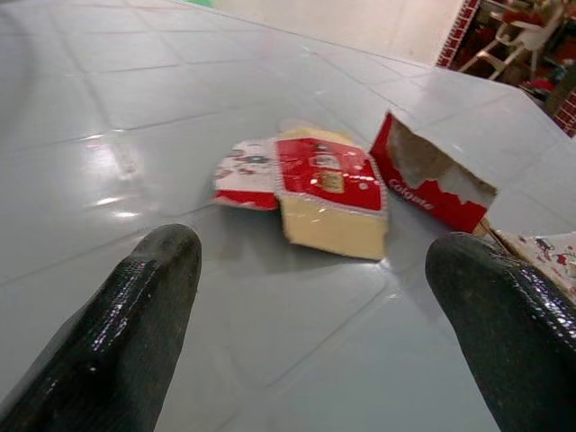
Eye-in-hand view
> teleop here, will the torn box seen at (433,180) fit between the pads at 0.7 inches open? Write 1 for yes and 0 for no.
0
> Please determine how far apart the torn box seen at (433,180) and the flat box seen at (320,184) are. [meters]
about 0.081 meters
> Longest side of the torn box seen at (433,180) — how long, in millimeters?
about 100 millimeters
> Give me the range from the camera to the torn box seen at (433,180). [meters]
about 0.254 meters
